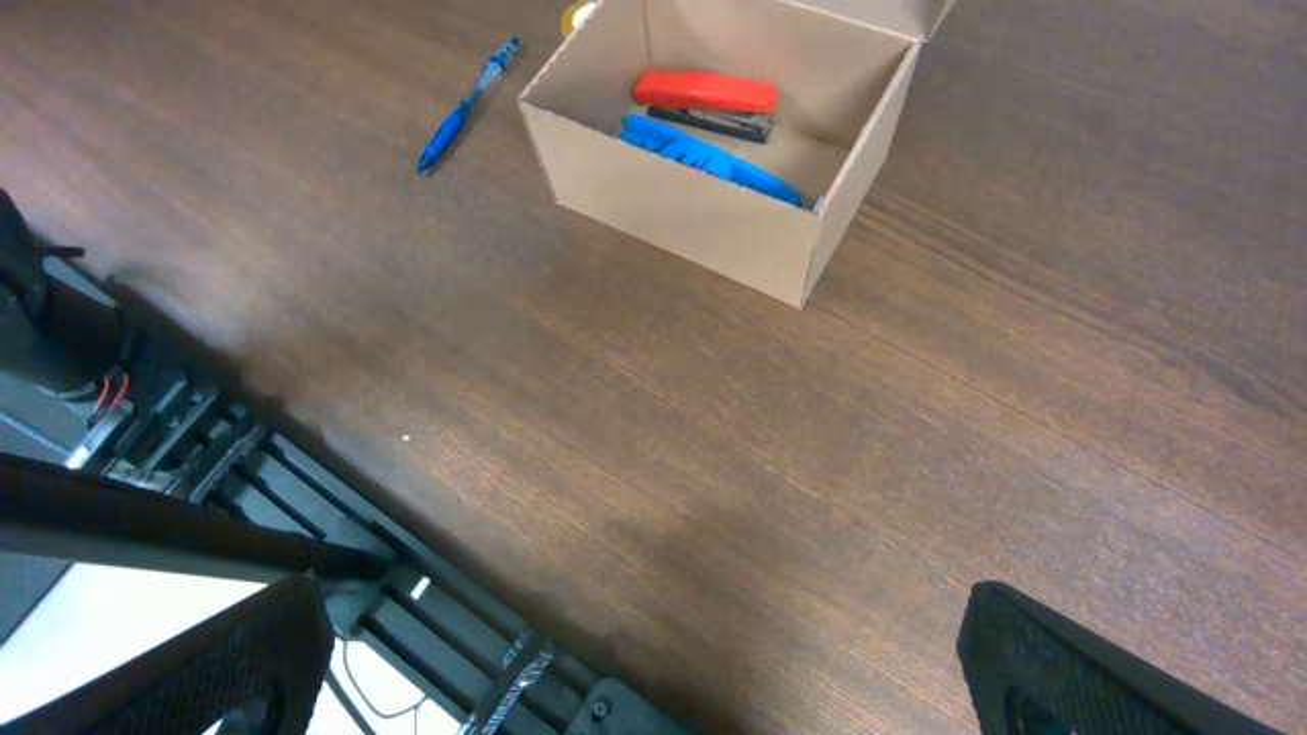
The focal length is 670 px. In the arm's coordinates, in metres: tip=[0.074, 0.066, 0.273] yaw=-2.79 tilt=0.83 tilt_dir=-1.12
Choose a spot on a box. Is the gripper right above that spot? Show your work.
Box: at (832, 50)
Going straight down, the gripper lands at: (705, 634)
Error right in the image ~ 0.090 m
Error up in the image ~ 0.335 m
Image right, in the arm's axes = (cos(yaw), sin(yaw)) = (cos(-2.79), sin(-2.79)) = (-0.939, -0.344)
Image up, in the arm's axes = (-sin(yaw), cos(yaw)) = (0.344, -0.939)
Move = error right * image right + error up * image up = 0.090 * (-0.939, -0.344) + 0.335 * (0.344, -0.939) = (0.031, -0.346) m
New position = tip + move = (0.074, 0.066) + (0.031, -0.346) = (0.105, -0.280) m
Distance to move = sqrt(0.031**2 + (-0.346)**2) = 0.347 m
Lined up (within 0.02 m)? 0.347 >= 0.02, so no
